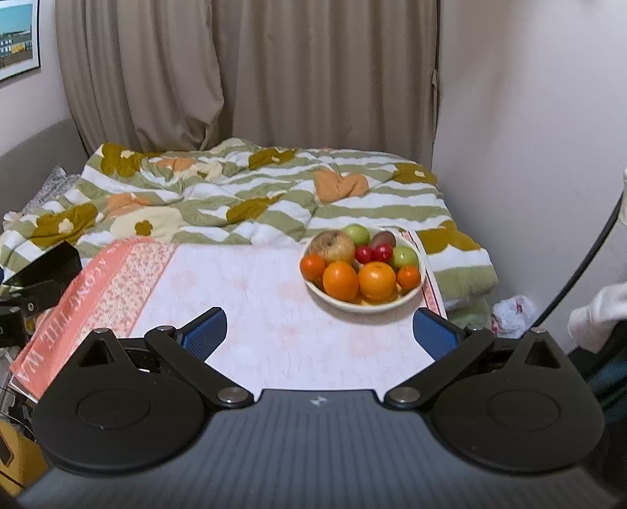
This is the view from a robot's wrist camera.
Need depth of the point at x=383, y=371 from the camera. 34.0 cm
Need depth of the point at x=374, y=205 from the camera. 101.1 cm
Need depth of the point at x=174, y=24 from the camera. 102.0 cm
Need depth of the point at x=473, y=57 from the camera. 86.2 cm
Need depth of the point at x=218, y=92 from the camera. 125.8 cm
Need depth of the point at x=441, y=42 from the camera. 108.8 cm
